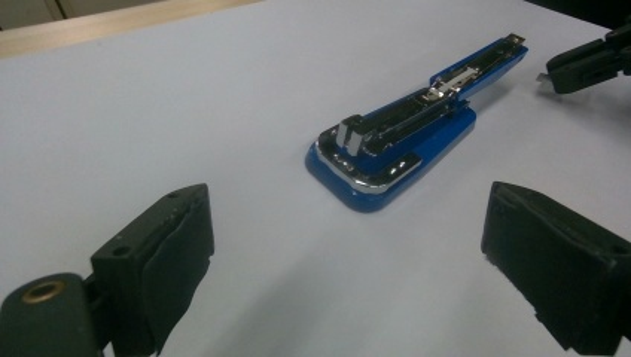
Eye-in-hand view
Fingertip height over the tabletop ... 6 centimetres
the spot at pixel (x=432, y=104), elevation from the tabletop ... 3 centimetres
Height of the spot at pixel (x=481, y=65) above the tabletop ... 3 centimetres
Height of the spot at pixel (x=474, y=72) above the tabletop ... 3 centimetres
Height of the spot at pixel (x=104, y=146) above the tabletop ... 0 centimetres
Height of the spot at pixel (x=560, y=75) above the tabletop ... 3 centimetres
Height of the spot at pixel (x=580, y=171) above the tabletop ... 0 centimetres
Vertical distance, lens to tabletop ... 14 centimetres
